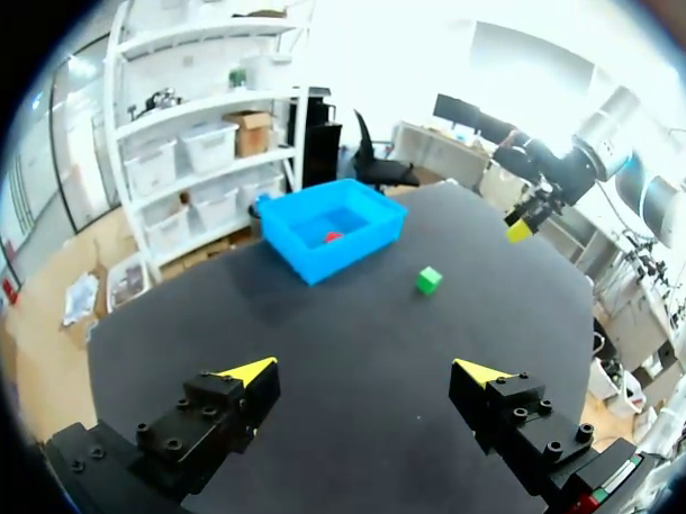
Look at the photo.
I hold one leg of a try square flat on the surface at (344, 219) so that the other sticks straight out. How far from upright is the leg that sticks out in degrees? 2
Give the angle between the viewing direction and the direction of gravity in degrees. 49
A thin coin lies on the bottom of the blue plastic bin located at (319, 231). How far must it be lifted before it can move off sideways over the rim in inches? 2.7
